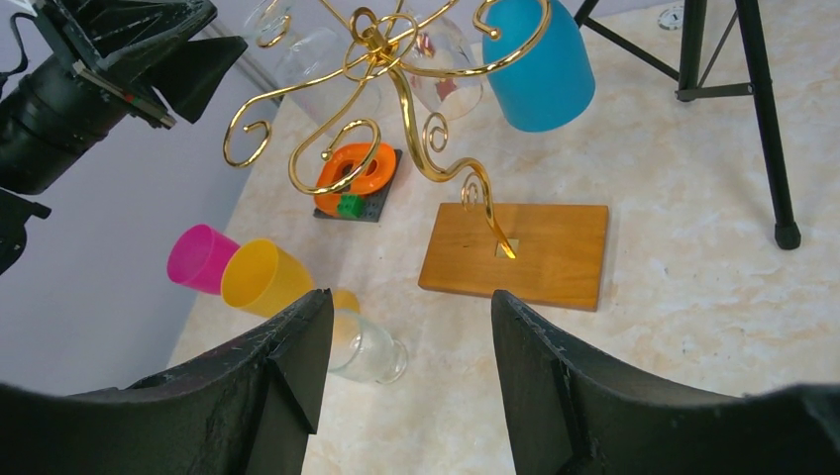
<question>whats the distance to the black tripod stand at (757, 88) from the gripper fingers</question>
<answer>approximately 36.4 cm</answer>
